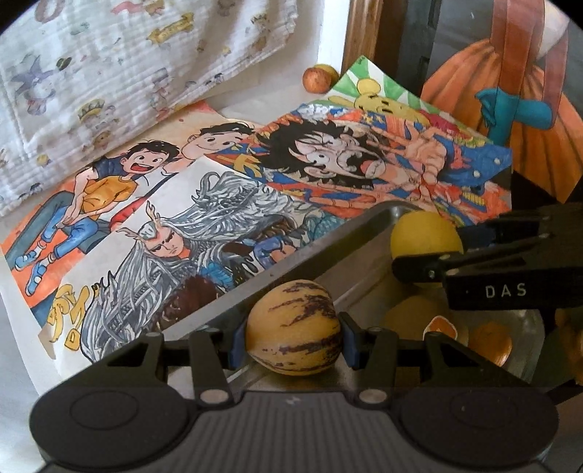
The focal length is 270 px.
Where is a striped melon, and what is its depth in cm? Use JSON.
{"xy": [292, 332], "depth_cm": 12.4}
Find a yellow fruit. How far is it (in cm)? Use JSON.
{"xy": [327, 68], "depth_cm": 52.4}
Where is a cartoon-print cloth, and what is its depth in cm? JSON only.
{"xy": [343, 160], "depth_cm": 32.6}
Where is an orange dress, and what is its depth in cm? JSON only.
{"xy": [486, 63], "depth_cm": 46.0}
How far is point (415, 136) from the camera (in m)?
0.359
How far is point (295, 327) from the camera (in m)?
0.125
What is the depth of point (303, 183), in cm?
28.1
